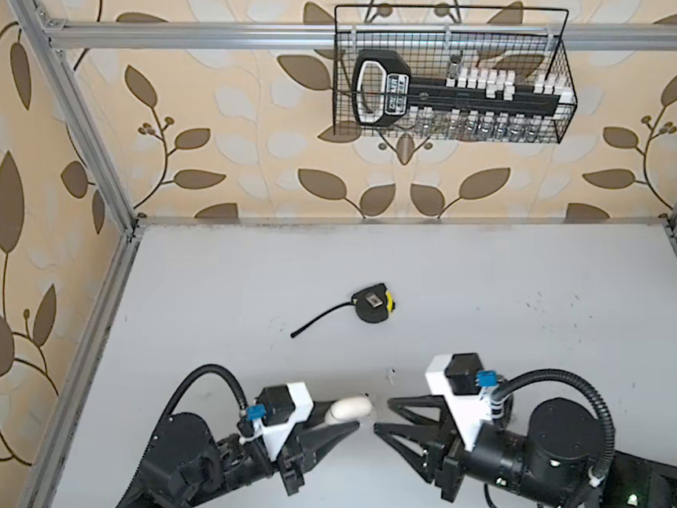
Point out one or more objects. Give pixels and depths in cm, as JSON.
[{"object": "black yellow tape measure", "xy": [373, 304], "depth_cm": 105.1}]
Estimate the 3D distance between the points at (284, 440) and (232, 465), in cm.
6.3
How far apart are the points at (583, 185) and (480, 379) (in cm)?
79.6
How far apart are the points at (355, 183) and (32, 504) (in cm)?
79.7
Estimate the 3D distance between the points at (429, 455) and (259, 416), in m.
0.172
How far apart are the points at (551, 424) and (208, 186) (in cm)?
90.9
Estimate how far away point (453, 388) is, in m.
0.540
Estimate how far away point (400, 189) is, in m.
1.197
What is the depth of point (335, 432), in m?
0.646
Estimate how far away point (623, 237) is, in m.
1.183
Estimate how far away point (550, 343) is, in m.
1.043
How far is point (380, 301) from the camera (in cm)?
105.1
